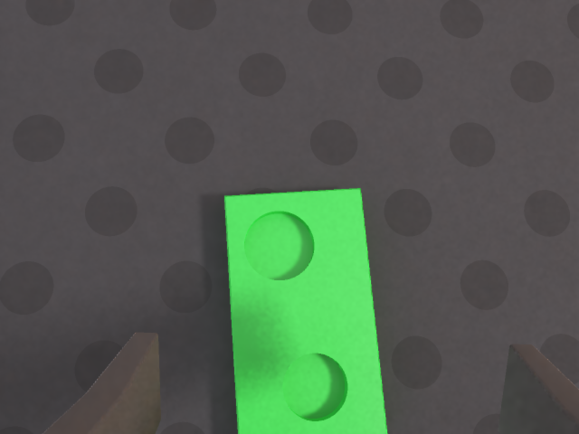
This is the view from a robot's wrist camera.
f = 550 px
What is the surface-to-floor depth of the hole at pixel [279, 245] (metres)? 0.004
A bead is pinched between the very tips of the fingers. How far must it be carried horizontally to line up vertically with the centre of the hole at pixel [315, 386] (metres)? 0.006
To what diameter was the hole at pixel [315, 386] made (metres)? 0.021
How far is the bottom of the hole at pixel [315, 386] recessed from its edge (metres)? 0.005
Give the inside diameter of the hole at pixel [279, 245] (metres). 0.024
